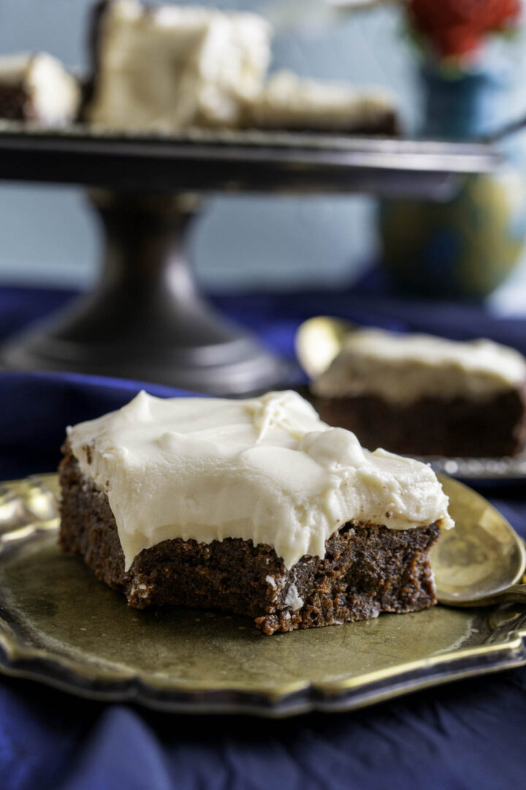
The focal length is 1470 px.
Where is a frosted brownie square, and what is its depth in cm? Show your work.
Position in the image: (249, 512)
Edge pixels: (60, 477), (432, 543)
Size in pixels = √((432 - 60)² + (543 - 477)²) = 378 px
Real size ≈ 7.8 cm
Depth = focal length · real size / size in pixels = 1470 · 7.8 / 378 = 30.3 cm
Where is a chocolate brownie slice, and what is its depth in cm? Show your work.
Position in the image: (252, 570)
Edge pixels: (60, 541), (435, 595)
Size in pixels = √((435 - 60)² + (595 - 541)²) = 379 px
Real size ≈ 7.8 cm
Depth = focal length · real size / size in pixels = 1470 · 7.8 / 379 = 30.3 cm
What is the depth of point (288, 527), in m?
0.289
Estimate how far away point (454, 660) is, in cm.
26.9
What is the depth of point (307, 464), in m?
0.299
